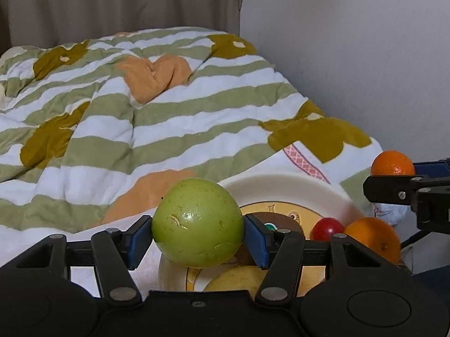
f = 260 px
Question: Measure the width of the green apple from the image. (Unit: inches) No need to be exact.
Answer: 2 in

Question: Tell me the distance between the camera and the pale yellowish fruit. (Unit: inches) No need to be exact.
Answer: 6 in

